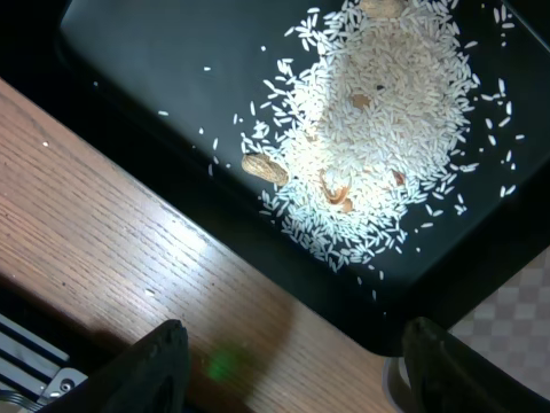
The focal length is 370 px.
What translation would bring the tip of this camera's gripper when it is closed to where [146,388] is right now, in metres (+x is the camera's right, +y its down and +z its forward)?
(-0.029, 0.001, -0.022)

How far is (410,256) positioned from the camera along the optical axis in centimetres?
22.5

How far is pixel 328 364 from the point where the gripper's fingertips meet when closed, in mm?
186

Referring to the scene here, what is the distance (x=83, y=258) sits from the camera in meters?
0.25

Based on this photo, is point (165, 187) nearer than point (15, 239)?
Yes

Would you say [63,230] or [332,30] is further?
[63,230]

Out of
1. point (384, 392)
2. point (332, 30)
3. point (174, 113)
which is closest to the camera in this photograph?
point (332, 30)

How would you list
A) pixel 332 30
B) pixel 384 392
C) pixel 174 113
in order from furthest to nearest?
pixel 384 392, pixel 174 113, pixel 332 30

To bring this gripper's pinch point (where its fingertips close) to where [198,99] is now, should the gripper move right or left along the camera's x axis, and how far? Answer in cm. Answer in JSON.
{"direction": "left", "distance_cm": 4.5}

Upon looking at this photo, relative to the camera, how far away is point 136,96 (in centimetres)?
20.9

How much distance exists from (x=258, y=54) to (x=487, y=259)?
0.17 m

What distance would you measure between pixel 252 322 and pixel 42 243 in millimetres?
147

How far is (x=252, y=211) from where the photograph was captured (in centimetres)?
22.3

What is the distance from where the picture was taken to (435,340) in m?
0.08

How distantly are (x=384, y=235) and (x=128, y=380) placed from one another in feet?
0.60

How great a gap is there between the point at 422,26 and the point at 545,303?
0.19 m

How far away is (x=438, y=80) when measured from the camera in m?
0.19

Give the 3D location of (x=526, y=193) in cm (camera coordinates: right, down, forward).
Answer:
(14.2, -0.7, 20.2)

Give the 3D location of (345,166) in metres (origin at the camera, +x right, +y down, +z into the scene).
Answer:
(0.040, -0.022, 0.207)

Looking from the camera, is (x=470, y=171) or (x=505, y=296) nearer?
(x=470, y=171)

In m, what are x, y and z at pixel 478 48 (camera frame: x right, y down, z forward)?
(0.104, -0.080, 0.183)

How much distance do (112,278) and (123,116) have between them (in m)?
0.11

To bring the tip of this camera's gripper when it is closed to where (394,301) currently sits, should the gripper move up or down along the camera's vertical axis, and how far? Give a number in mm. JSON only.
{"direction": "down", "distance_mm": 27}

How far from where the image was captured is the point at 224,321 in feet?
0.84

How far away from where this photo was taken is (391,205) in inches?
8.41

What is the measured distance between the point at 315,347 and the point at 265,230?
96 mm

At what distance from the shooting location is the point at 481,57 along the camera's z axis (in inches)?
7.26
